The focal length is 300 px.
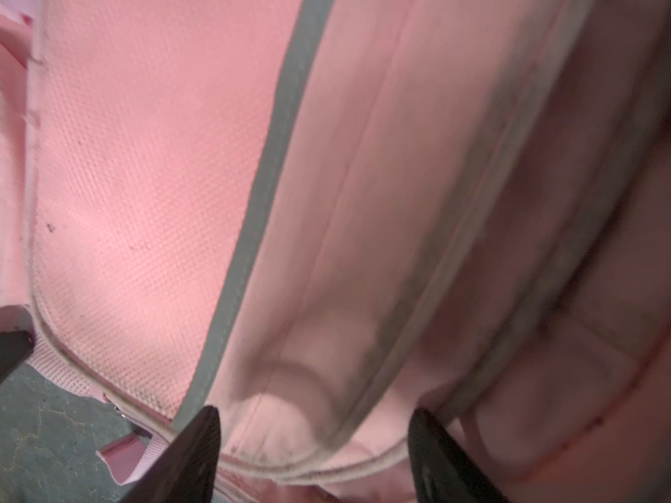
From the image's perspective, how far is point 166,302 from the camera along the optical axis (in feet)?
0.337

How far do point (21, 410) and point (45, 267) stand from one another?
0.322 m

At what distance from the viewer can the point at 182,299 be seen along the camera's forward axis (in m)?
0.101

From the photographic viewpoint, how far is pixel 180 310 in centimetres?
10.2

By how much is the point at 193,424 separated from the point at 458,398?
0.257 ft

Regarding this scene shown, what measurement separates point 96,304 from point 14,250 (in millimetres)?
62

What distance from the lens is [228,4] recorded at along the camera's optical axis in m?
0.076

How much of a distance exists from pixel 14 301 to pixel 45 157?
0.315 feet

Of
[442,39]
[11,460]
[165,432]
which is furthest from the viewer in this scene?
[11,460]

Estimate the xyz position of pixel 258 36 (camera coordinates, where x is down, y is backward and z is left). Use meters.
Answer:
(-0.051, -0.076, 0.020)

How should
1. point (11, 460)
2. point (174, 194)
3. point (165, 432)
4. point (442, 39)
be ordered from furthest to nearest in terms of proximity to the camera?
point (11, 460) > point (165, 432) > point (174, 194) > point (442, 39)

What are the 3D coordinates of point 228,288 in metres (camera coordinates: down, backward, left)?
(0.011, -0.094, 0.034)

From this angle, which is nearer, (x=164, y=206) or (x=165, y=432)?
(x=164, y=206)

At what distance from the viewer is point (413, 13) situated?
6.6 cm

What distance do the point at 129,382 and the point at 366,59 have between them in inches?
5.29

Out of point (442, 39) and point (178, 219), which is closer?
point (442, 39)

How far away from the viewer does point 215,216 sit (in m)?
0.090

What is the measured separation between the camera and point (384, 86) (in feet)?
0.233

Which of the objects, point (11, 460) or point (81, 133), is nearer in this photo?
point (81, 133)

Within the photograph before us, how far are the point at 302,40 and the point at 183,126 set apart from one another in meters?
0.042

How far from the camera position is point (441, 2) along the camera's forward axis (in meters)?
0.064

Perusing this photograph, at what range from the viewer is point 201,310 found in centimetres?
10.0

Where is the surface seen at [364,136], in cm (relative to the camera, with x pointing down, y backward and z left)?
(-2.7, -7.5, -0.7)
